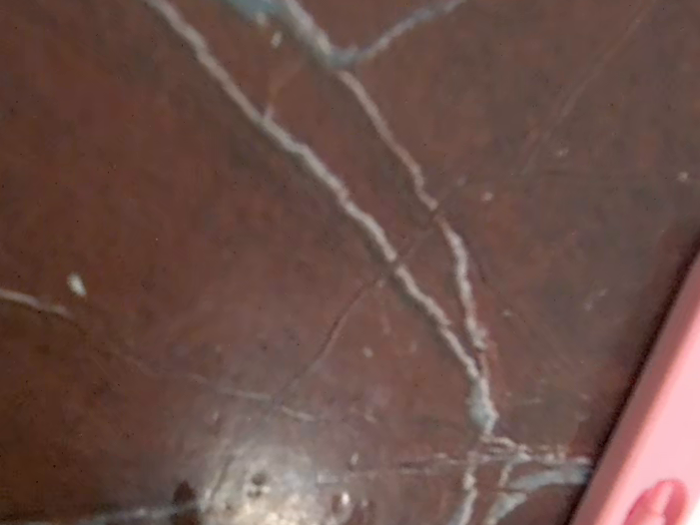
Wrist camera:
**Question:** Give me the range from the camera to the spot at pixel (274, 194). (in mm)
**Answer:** Looking through the camera, the spot at pixel (274, 194) is about 73 millimetres away.

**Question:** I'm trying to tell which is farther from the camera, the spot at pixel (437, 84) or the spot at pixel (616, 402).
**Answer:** Between the spot at pixel (437, 84) and the spot at pixel (616, 402), the one lying at greater depth is the spot at pixel (616, 402).

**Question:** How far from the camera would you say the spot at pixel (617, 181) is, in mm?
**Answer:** Looking through the camera, the spot at pixel (617, 181) is about 92 millimetres away.

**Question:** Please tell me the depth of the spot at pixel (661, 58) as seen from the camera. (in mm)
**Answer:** The photo places the spot at pixel (661, 58) at a depth of 90 millimetres.

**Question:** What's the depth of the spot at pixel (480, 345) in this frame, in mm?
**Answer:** In camera coordinates, the spot at pixel (480, 345) has a depth of 90 millimetres.

